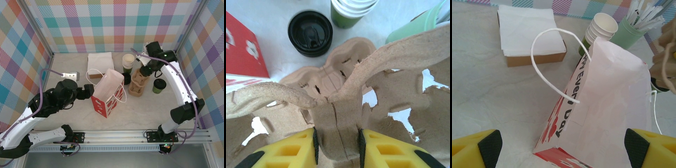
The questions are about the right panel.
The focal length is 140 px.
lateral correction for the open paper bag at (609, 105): right
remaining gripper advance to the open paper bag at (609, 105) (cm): 21.2
